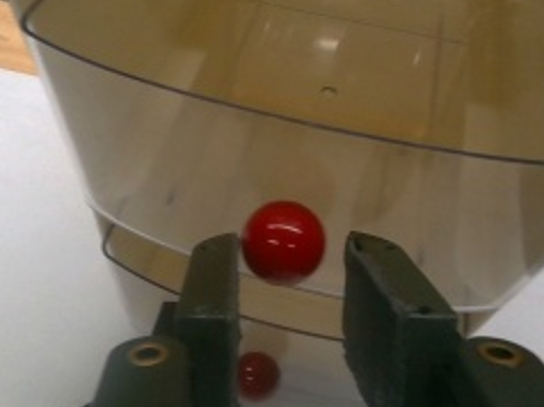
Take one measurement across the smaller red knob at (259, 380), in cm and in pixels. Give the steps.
Physical span ≈ 1.6 cm
Edge pixels: (259, 353), (259, 398)
Span in pixels = 398 - 353 = 45 px
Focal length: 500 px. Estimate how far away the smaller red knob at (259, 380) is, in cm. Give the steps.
Depth = focal length · physical span / span in pixels = 500 · 1.6 / 45 = 17.8 cm
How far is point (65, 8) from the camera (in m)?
0.114
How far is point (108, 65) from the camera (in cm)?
14.0
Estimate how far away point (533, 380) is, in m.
0.065
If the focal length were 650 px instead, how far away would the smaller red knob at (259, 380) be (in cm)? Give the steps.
Depth = focal length · physical span / span in pixels = 650 · 1.6 / 45 = 23.1 cm
